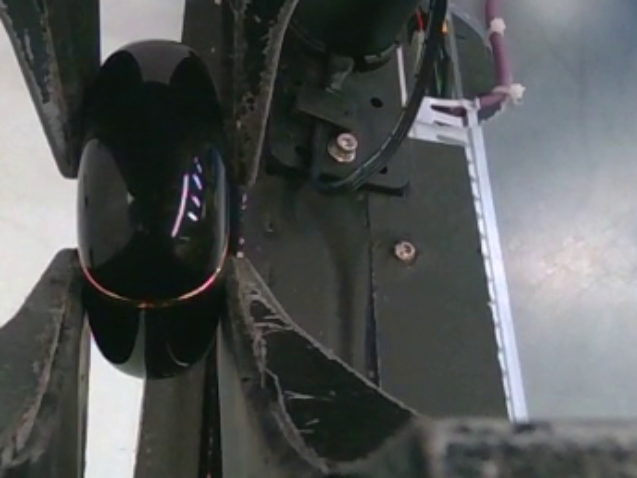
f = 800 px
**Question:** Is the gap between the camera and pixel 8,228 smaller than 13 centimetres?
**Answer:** No

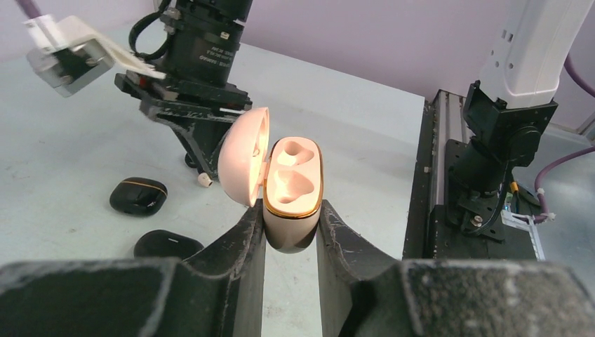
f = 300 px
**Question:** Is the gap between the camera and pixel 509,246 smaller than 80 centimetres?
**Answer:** Yes

